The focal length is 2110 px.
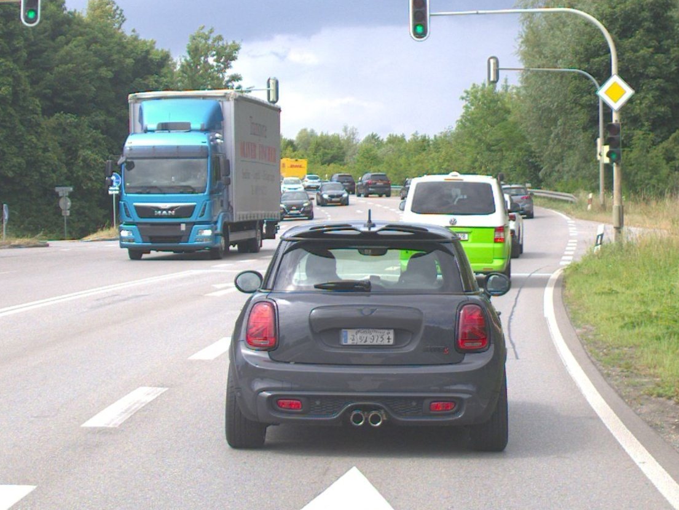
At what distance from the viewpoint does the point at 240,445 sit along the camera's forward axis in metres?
12.4

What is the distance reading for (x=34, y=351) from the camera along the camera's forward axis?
20.8 meters

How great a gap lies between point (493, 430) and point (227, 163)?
38594 millimetres

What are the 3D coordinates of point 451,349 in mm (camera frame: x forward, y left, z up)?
(12188, -646, -543)

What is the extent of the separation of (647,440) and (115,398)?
4.48 meters

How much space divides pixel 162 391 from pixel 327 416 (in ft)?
16.4

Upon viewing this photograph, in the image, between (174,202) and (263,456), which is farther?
(174,202)

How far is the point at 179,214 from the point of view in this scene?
1953 inches

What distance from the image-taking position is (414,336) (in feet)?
40.1

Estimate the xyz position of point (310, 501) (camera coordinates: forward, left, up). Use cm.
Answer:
(1089, 15, -126)

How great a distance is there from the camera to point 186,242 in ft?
163

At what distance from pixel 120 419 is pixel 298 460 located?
258 centimetres

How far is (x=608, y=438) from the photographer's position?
13.9 meters

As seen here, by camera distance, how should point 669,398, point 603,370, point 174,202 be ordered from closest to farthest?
1. point 669,398
2. point 603,370
3. point 174,202

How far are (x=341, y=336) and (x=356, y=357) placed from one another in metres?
0.15

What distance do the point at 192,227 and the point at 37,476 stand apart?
38181 mm

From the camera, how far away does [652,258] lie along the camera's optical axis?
3858 centimetres

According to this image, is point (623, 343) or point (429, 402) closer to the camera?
point (429, 402)

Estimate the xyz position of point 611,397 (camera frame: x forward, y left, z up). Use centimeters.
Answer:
(1688, -218, -113)

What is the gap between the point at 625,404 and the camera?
16287 millimetres

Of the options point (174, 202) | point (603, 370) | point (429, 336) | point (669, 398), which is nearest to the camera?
point (429, 336)

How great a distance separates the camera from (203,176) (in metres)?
51.3

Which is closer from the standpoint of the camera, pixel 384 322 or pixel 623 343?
pixel 384 322
